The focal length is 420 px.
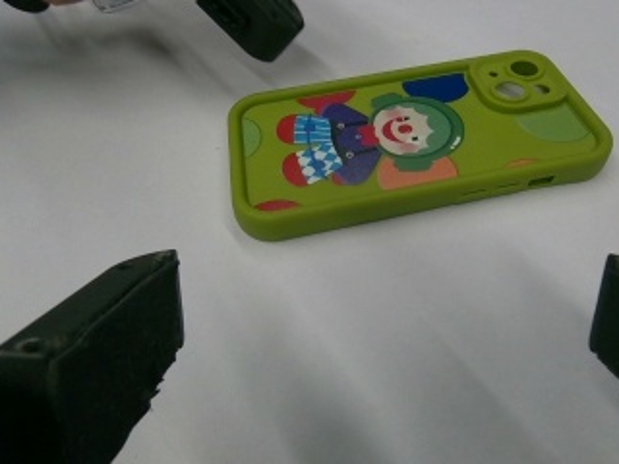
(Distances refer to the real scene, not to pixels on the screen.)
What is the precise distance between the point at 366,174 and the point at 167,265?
0.097 m

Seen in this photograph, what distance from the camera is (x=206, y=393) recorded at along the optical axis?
13.2cm

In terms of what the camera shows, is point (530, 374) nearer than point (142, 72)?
Yes

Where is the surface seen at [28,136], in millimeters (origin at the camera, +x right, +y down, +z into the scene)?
(-138, -47, 218)

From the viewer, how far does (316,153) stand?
0.556 feet

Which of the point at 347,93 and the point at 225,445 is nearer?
the point at 225,445

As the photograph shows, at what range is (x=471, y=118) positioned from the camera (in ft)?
0.563

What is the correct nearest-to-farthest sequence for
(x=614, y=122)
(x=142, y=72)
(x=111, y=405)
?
(x=111, y=405) < (x=614, y=122) < (x=142, y=72)

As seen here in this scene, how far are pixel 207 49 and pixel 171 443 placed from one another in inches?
8.11

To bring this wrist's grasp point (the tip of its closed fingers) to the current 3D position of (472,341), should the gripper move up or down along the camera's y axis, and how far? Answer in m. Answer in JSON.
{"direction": "down", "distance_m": 0.028}

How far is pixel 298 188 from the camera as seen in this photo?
160 mm

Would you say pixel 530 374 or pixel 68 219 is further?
pixel 68 219

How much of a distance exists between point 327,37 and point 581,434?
22.1 cm

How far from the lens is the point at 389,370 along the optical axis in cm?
12.8

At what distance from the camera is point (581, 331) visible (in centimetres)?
12.6

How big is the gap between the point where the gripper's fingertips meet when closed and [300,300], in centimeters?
4.4

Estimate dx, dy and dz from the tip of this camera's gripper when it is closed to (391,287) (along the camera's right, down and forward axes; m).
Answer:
(0.010, 0.013, 0.033)

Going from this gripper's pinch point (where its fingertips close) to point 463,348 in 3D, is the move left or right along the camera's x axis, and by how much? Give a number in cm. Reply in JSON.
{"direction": "right", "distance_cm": 3.0}

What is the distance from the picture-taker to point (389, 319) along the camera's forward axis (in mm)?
137

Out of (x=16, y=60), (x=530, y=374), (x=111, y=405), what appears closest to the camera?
(x=111, y=405)

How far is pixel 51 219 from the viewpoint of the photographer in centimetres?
18.3

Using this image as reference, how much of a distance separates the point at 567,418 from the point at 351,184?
0.333ft

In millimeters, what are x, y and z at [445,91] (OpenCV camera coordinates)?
(61, -63, 183)

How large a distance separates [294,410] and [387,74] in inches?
5.85

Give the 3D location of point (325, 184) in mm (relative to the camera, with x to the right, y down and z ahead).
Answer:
(7, -18, 159)

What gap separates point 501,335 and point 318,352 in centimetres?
5.9

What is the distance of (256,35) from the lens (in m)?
0.190
